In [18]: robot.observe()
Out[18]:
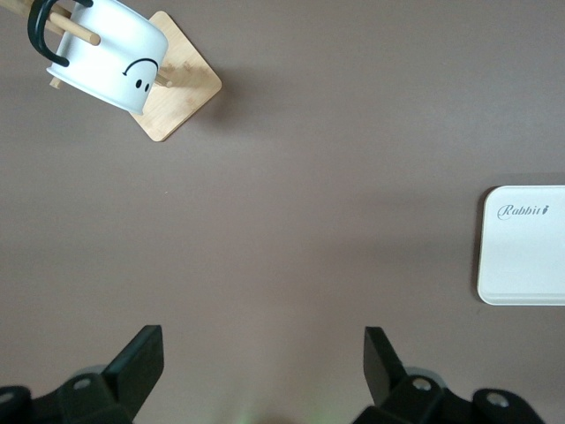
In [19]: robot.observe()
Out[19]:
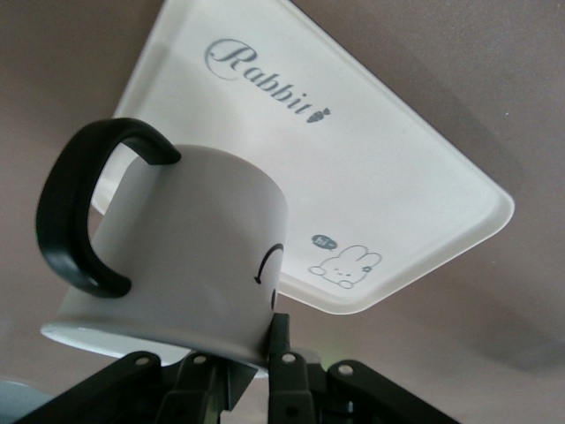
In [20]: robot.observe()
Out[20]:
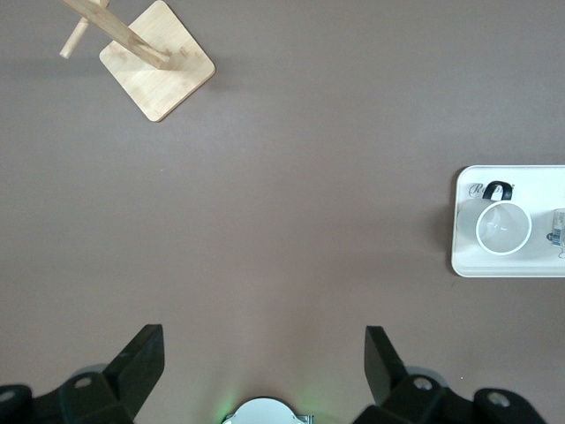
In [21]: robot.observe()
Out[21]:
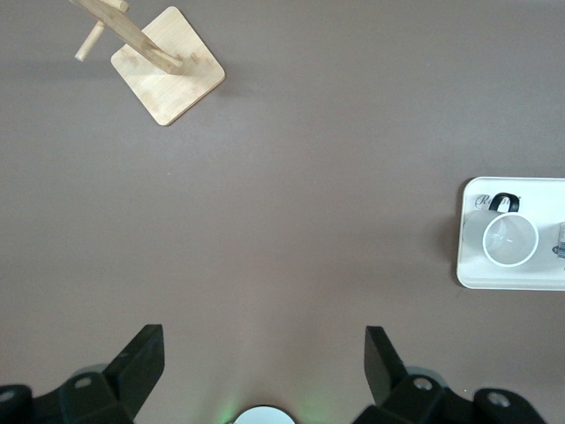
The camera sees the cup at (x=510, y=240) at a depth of 25.7 inches.
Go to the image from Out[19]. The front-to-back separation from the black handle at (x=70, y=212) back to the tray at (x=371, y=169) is 7.1 inches.
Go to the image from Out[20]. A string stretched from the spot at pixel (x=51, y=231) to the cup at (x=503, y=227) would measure 35.4 inches.
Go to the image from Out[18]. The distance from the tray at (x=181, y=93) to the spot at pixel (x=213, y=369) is 21.0 inches.
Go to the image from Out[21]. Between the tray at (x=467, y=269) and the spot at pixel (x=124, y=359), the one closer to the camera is the spot at pixel (x=124, y=359).
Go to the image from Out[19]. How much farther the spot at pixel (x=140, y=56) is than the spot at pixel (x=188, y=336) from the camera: 3.9 inches.
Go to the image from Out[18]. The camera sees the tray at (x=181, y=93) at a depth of 23.2 inches.
